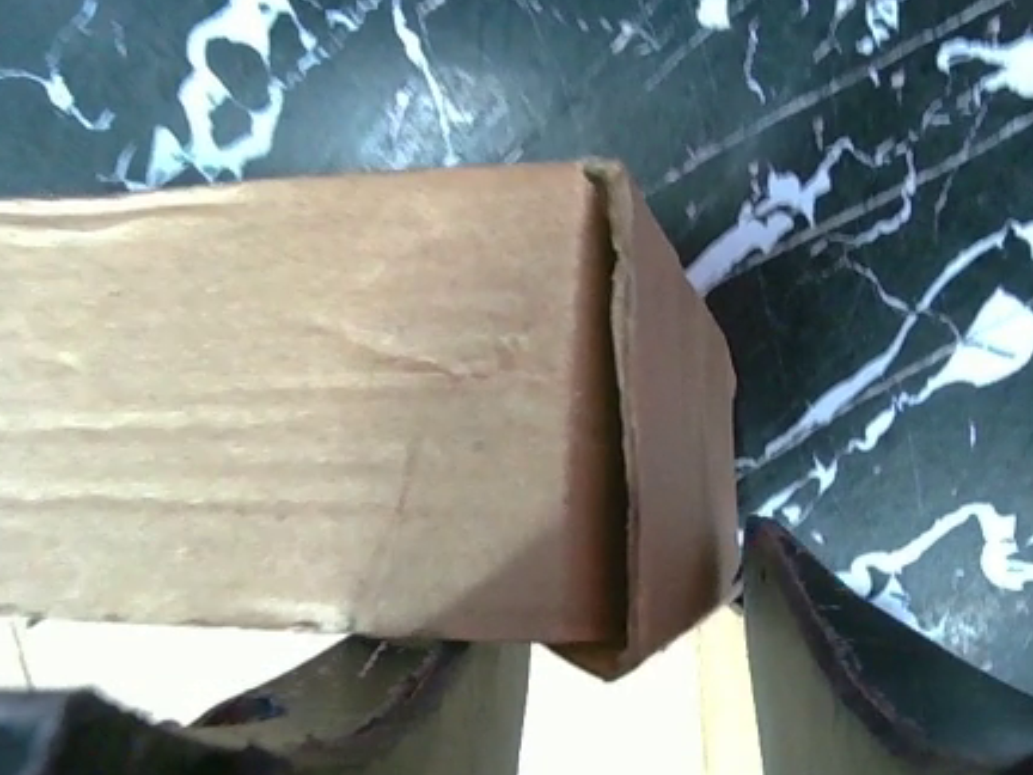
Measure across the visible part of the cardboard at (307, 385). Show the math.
Real size ≈ 4.8 cm
Opposite edges: (307, 180), (307, 625)
Size in the image = 625 − 180 = 445 px
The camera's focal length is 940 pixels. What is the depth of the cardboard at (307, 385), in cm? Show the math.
Depth = focal length × real size / size in the image = 940 × 4.8 / 445 = 10.1 cm
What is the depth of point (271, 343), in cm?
10.0
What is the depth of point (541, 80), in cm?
17.8
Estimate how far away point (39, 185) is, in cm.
20.4
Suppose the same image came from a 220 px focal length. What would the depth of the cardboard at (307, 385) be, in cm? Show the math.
Depth = focal length × real size / size in the image = 220 × 4.8 / 445 = 2.4 cm
